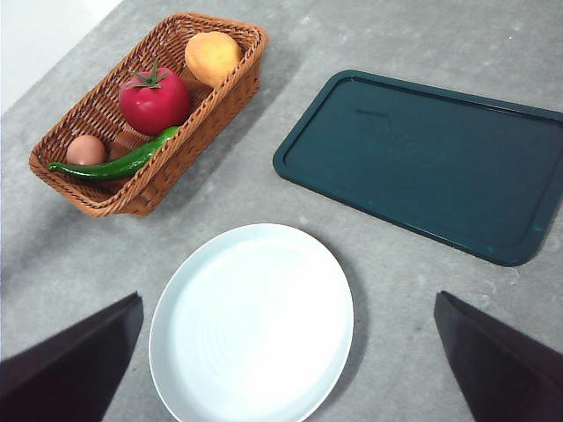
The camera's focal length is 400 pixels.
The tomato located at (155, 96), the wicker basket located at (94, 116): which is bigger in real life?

wicker basket

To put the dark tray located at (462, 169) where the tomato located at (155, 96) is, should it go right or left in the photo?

left

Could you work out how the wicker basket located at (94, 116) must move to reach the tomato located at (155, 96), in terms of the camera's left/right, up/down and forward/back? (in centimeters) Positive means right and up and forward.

(10.2, 0.8, -6.7)

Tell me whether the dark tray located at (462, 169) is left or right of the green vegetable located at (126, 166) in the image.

right

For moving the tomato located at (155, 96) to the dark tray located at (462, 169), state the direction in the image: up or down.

down

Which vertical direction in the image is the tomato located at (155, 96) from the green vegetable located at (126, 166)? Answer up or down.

up

